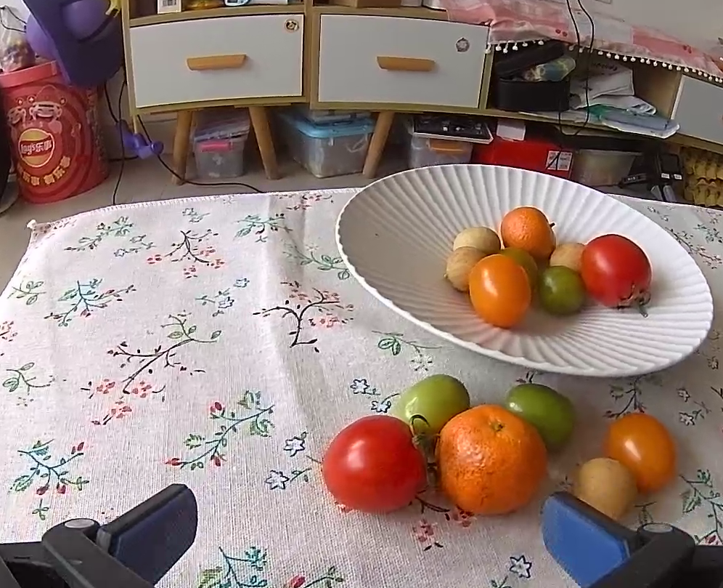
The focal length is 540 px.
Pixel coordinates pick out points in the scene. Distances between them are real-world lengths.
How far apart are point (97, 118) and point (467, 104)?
2.796 feet

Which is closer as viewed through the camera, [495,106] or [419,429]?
[419,429]

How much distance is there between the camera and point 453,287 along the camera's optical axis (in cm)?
28.6

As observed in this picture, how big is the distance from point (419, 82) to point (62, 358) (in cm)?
100.3

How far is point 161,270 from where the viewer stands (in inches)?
12.38

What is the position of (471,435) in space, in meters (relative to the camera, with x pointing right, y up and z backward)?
(0.038, -0.049, -0.181)

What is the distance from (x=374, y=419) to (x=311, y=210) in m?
0.219

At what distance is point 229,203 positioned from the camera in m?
0.379

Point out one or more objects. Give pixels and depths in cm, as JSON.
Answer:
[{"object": "orange tomato", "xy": [501, 289], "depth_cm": 24.8}, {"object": "white ribbed plate", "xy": [401, 234], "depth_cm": 30.5}, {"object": "mandarin", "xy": [491, 460], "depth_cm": 17.3}, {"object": "floral cloth", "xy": [154, 336], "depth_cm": 26.3}, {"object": "red tomato", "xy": [615, 268], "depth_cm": 25.5}, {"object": "longan", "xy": [604, 488], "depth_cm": 17.4}]

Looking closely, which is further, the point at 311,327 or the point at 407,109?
the point at 407,109

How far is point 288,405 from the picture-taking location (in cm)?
22.8

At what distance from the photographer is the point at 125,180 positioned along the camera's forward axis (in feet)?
3.831

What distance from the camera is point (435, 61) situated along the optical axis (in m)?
1.059

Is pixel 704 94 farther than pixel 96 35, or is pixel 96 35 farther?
pixel 704 94

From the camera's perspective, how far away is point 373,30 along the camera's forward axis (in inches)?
39.45

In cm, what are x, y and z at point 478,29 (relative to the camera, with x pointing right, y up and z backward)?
(23.7, 56.1, -102.2)

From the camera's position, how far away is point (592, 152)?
1.234 m

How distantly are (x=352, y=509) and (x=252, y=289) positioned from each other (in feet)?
0.485
